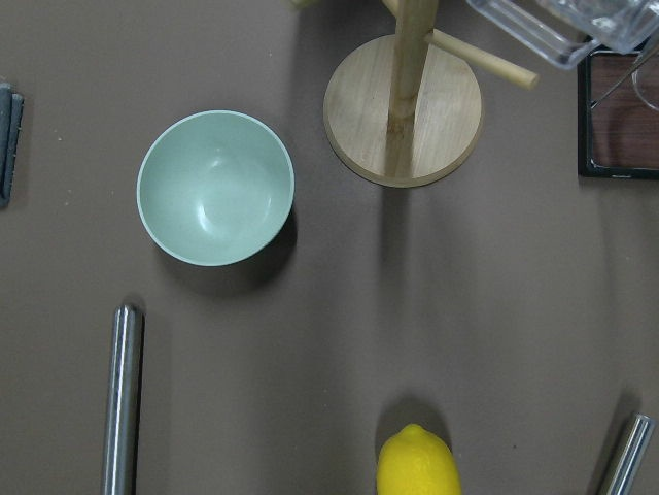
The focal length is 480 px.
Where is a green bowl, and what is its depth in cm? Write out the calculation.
Position in the image: (216, 179)
Endpoints: (215, 110), (215, 265)
Size in the image = 265 - 110 = 155 px
Actual size ≈ 13.3 cm
Depth = focal length × actual size / size in the image = 480 × 13.3 / 155 = 41.2 cm
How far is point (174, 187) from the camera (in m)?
0.43
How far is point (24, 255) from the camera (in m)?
0.46
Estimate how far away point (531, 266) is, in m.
0.42
